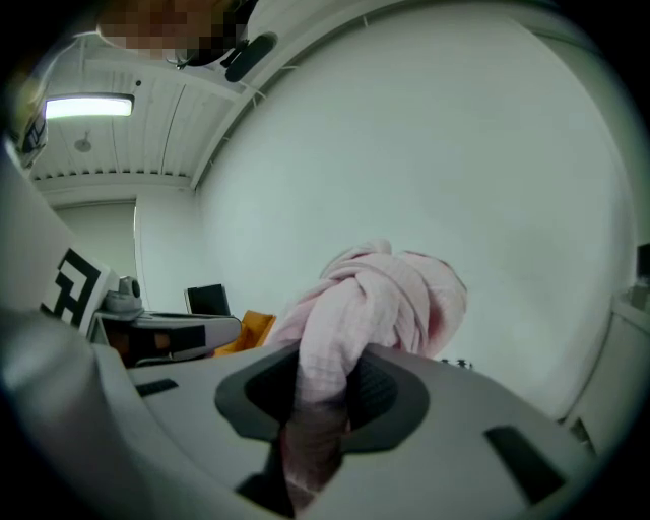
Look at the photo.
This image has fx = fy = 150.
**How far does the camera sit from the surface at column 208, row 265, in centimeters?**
About 167.6 cm.

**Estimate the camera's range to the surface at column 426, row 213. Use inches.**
About 18.5 in.

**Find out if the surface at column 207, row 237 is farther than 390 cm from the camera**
No.

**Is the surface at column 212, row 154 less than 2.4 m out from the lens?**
Yes.

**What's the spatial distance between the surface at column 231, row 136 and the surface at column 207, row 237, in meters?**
About 1.204 m.

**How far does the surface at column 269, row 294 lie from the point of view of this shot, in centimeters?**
About 100.6 cm.

